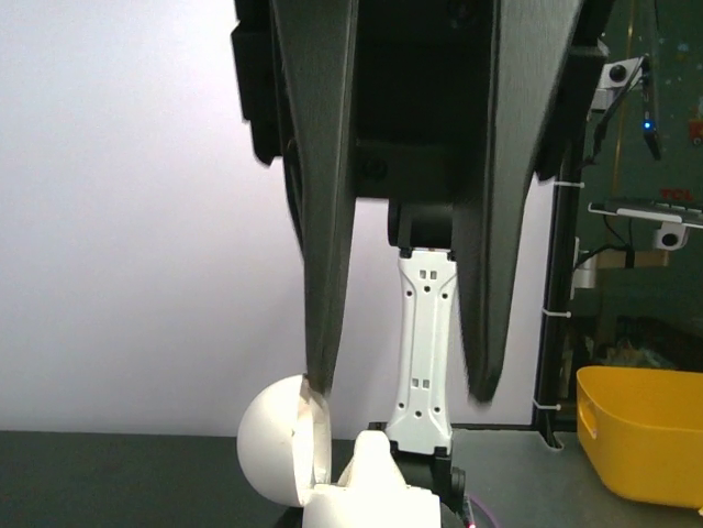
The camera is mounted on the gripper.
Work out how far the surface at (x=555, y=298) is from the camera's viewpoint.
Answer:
750 mm
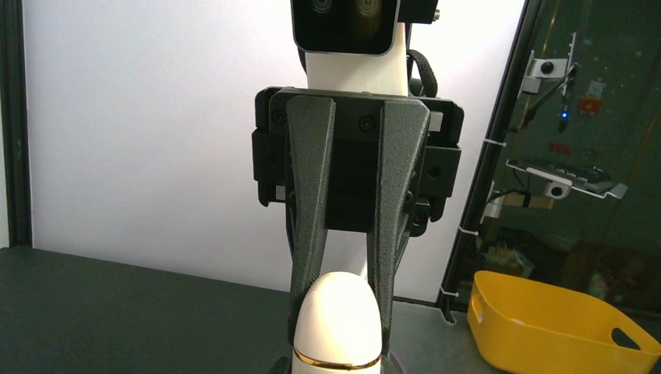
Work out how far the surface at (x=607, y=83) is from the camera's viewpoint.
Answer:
2302 mm
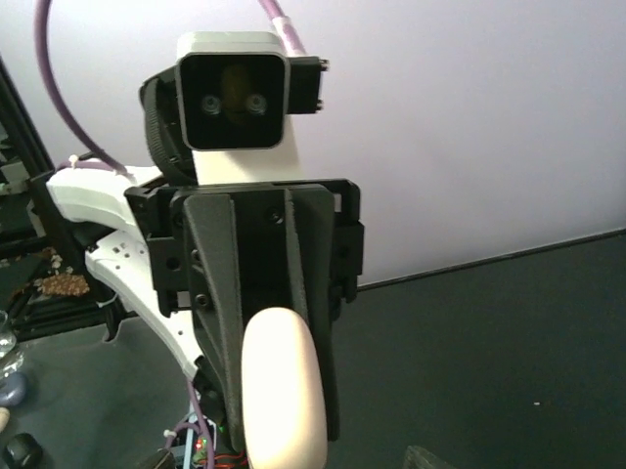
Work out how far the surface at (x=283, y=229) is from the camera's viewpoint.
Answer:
184 mm
